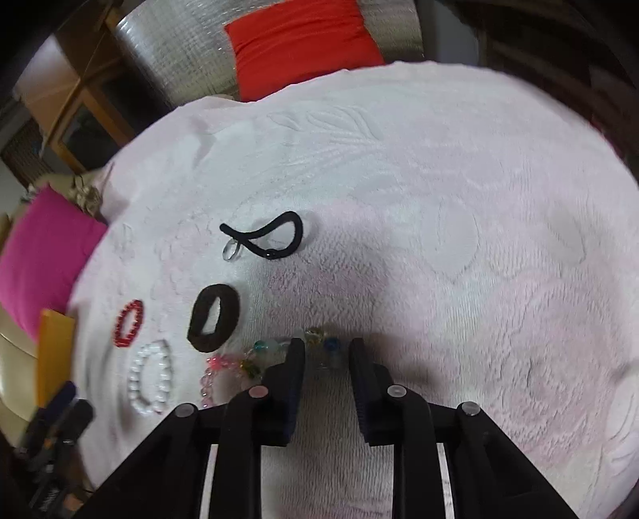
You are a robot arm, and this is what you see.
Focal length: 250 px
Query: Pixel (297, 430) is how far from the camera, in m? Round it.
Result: 0.11
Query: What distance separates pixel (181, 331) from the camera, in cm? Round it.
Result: 17
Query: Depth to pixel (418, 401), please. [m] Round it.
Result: 0.07
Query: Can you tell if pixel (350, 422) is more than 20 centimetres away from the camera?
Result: No.
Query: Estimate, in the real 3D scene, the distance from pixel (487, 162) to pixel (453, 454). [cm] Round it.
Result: 20
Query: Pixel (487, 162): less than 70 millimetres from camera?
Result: No.
